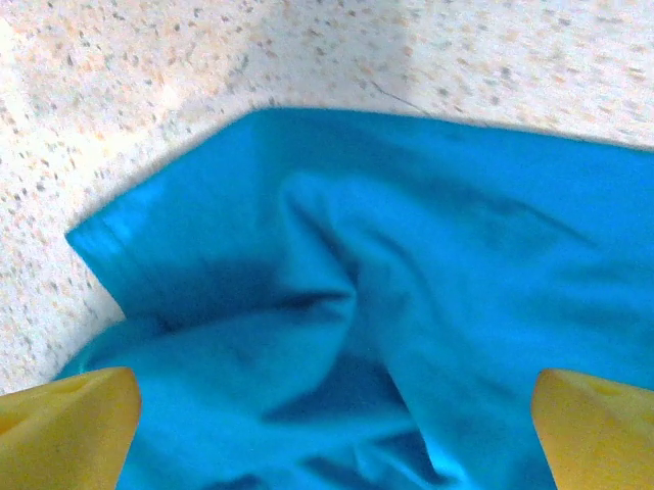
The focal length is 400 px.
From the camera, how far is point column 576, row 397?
That's 7.7 cm.
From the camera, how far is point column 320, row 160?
That's 17.0 cm.
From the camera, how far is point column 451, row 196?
That's 17.1 cm.
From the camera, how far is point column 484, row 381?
That's 18.1 cm.
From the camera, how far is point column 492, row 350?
That's 17.9 cm.
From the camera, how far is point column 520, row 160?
That's 16.7 cm.
